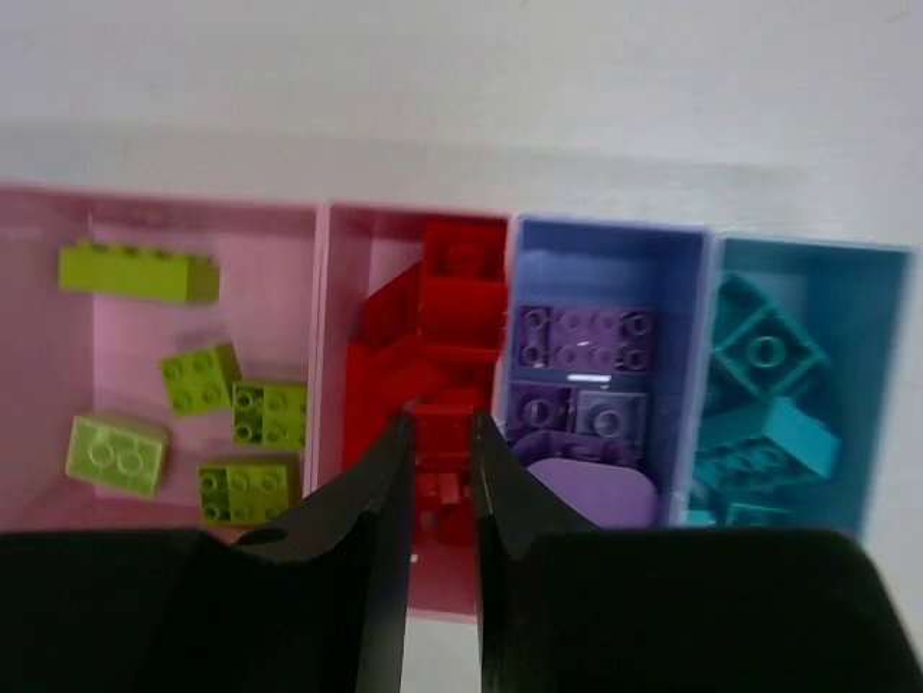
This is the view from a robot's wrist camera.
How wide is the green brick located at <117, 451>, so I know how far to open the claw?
To fit around the green brick located at <117, 451>, the fingers should spread 3.5 cm.

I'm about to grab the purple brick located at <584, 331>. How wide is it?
Measured across, the purple brick located at <584, 331> comes to 3.2 cm.

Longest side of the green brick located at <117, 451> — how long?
The length of the green brick located at <117, 451> is about 4.9 cm.

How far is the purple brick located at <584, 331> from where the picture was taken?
The estimated depth of the purple brick located at <584, 331> from the camera is 26.7 cm.

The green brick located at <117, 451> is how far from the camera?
The green brick located at <117, 451> lies at roughly 28.7 cm from the camera.

